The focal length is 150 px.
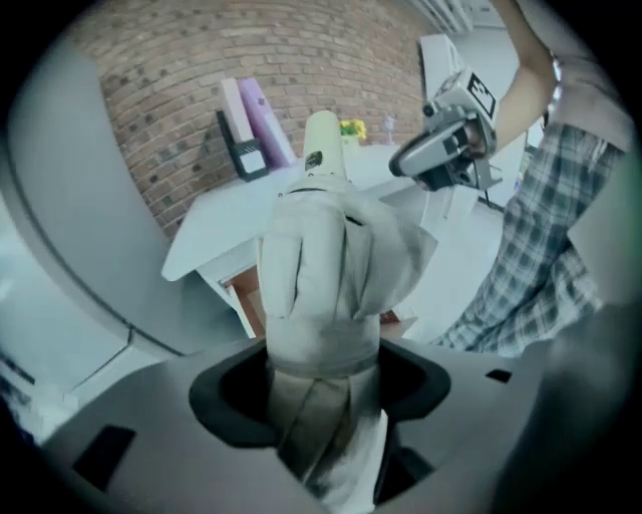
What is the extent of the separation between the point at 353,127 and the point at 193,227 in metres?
0.835

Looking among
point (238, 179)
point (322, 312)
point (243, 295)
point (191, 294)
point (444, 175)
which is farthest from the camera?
point (238, 179)

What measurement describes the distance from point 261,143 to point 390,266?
67.1cm

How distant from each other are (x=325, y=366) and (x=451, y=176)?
0.275 metres

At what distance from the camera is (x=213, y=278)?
0.851ft

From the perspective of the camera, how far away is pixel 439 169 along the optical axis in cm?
16.4

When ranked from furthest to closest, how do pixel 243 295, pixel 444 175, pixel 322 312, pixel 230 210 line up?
1. pixel 243 295
2. pixel 230 210
3. pixel 444 175
4. pixel 322 312

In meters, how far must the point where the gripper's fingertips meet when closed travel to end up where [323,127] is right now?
0.178

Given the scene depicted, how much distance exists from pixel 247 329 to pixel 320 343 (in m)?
0.282

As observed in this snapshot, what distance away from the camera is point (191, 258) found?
18.3 cm

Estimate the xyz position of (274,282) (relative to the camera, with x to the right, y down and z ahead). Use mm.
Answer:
(-24, 13, 77)

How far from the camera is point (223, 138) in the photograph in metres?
0.486

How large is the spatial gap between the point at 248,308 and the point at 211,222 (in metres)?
0.215

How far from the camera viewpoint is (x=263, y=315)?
1.256 feet

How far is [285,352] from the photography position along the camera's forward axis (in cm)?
7.4

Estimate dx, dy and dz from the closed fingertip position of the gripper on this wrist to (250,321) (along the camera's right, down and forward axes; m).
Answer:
(-0.160, 0.087, 0.189)

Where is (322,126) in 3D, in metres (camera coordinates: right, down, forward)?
(0.002, -0.126, 0.120)

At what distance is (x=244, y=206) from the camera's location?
29.1cm

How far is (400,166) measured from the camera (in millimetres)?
148

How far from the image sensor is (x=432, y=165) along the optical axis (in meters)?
0.131

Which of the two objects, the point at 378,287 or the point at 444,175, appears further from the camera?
the point at 444,175

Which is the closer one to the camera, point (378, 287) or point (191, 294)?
point (378, 287)

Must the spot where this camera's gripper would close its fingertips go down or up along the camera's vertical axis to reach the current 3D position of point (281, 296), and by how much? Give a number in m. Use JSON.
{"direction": "up", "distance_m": 0.033}

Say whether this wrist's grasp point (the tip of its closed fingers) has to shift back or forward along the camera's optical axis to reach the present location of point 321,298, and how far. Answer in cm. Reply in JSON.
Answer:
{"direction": "back", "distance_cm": 3.8}

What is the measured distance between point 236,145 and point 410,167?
0.484 meters

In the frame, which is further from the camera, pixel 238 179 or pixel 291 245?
pixel 238 179

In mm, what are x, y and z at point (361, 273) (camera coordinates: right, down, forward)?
(20, 8, 72)
